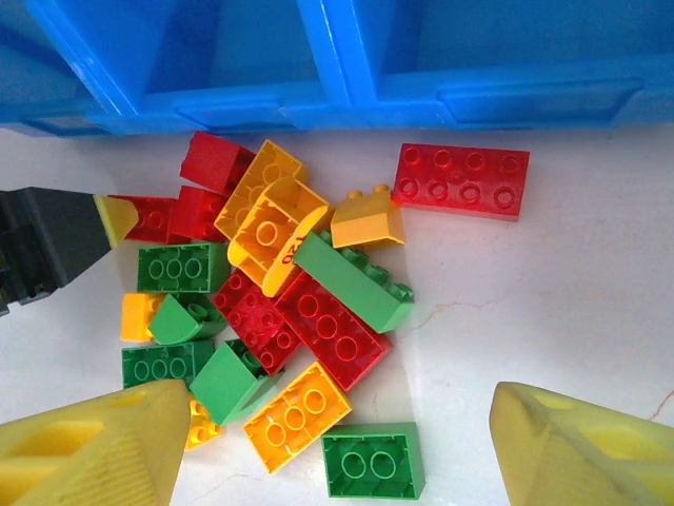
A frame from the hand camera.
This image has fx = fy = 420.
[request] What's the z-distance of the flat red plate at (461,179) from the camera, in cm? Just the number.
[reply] 20.5
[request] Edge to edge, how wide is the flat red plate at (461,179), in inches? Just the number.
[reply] 1.3
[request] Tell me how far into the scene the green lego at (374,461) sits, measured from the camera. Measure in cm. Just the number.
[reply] 20.9
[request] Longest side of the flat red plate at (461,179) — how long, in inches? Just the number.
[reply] 2.5
